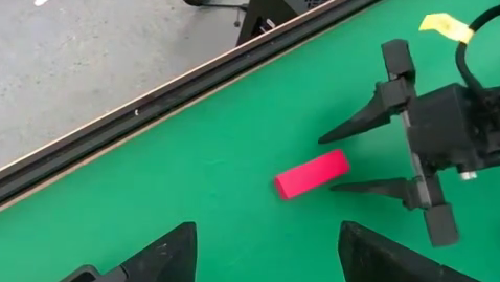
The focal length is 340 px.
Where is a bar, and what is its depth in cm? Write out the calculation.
Pixel: (312, 175)
Edges: (306, 162), (317, 187)
Size in pixels = √((317 - 306)² + (187 - 162)²) = 27 px
Real size ≈ 2.6 cm
Depth = focal length · real size / size in pixels = 340 · 2.6 / 27 = 32.7 cm
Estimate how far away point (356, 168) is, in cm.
35.8
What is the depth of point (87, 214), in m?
0.292
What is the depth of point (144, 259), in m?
0.077
